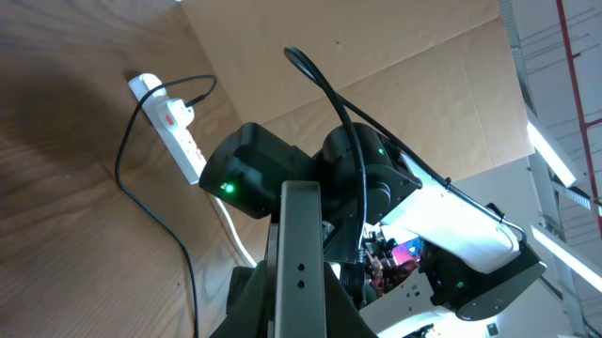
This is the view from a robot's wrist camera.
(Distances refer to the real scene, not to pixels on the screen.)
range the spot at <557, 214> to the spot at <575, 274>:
725 mm
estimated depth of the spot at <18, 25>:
356 mm
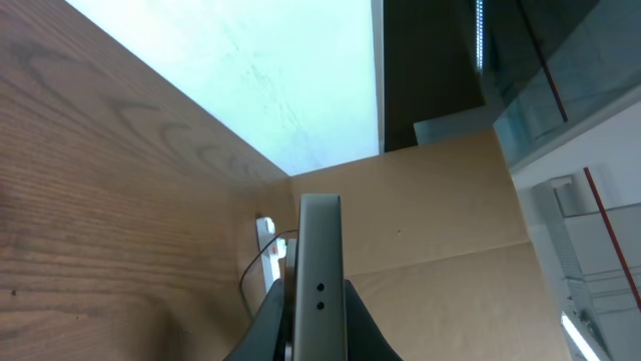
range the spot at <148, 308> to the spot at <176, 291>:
58 mm
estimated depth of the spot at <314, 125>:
865 mm
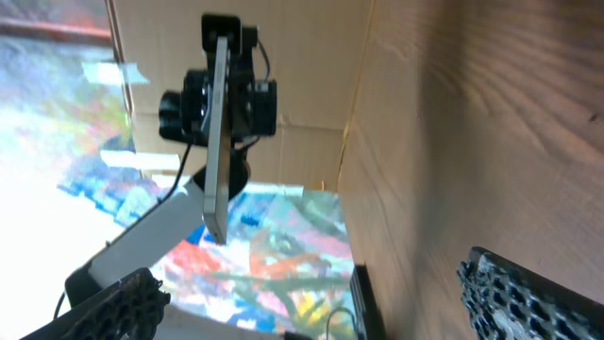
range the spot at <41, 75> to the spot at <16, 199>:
481 mm
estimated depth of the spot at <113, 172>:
954 mm
